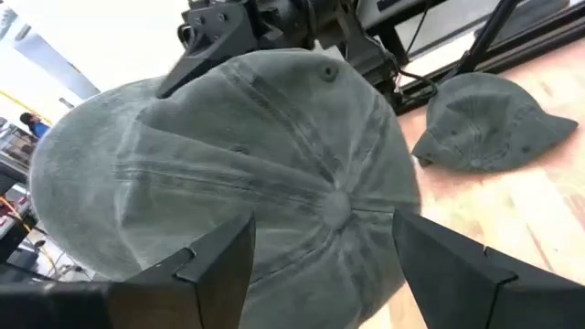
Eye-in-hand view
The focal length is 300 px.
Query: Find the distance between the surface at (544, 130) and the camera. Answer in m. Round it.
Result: about 0.41 m
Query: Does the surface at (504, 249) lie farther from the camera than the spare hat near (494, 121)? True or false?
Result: false
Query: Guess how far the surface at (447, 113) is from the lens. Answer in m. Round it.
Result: about 0.49 m
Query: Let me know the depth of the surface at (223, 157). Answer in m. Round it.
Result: about 0.13 m
